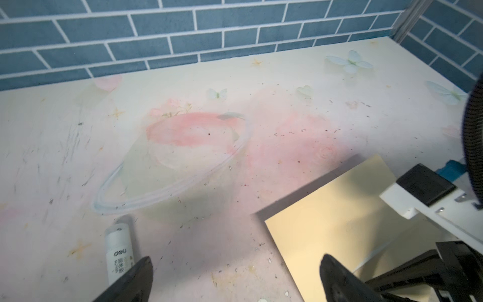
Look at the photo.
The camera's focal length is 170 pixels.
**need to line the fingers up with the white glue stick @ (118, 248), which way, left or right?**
left

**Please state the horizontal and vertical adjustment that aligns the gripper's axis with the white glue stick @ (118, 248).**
left by 13.0 centimetres / down by 7.7 centimetres

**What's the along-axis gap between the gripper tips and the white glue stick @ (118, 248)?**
about 7.2 centimetres

